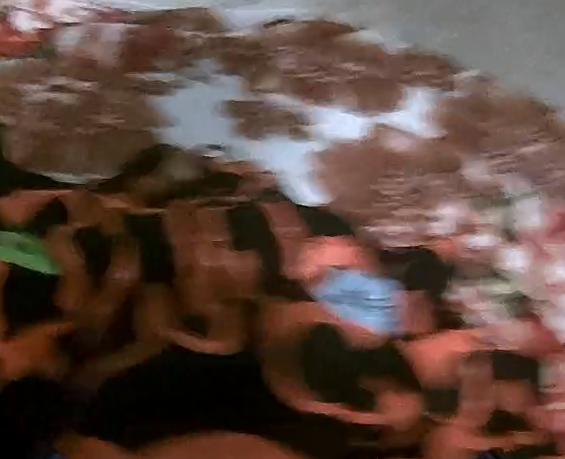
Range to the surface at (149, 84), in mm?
461 millimeters
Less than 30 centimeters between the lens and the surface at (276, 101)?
no
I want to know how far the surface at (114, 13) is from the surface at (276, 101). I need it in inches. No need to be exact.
9 inches
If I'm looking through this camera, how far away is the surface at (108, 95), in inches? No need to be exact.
17 inches
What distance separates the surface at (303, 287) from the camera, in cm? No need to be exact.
21 centimeters
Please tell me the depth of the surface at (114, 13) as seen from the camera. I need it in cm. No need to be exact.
52 centimeters
